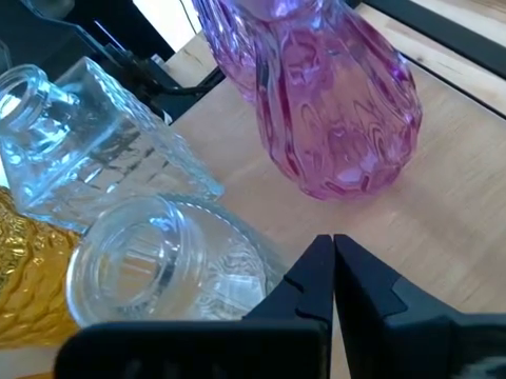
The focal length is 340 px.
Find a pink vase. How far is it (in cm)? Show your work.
Location: (339, 112)
Edges: (257, 108), (407, 66)
Size in pixels = √((407 − 257)² + (108 − 66)²) = 156 px
Actual size ≈ 5.0 cm
Depth = focal length × actual size ÷ size in pixels = 340 × 5.0 ÷ 156 = 10.9 cm
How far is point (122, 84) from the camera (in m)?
0.290
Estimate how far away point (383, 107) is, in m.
0.107
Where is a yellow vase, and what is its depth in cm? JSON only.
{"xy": [14, 248], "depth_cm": 13.2}
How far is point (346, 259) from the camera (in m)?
0.084
